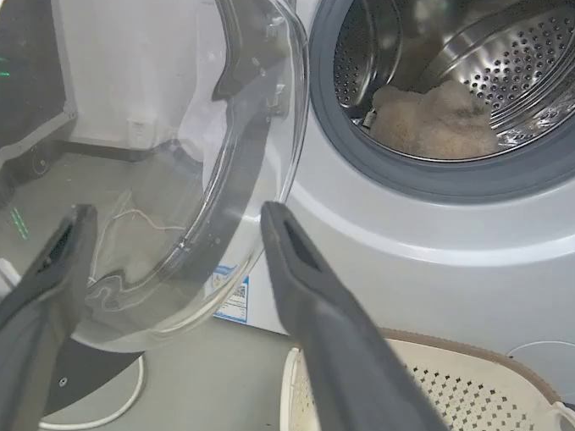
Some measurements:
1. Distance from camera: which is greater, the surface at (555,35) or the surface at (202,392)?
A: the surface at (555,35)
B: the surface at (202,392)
A
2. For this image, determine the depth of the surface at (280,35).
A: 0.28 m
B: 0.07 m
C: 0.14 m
A
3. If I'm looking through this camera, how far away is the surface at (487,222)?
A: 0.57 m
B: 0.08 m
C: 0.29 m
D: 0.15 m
A
